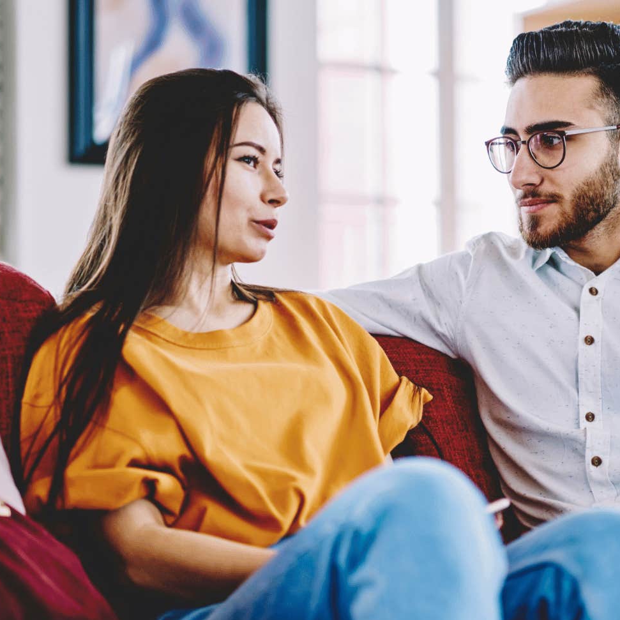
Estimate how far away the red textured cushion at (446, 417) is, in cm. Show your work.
Endpoints: (373, 335), (500, 497)
True size ~ 33.0 cm
Apparent size = sqrt((500 - 373)**2 + (497 - 335)**2) = 206 px
Focal length ~ 1110 px
Distance from the camera = focal length * true size / apparent size = 1110 * 33.0 / 206 = 177.8 cm
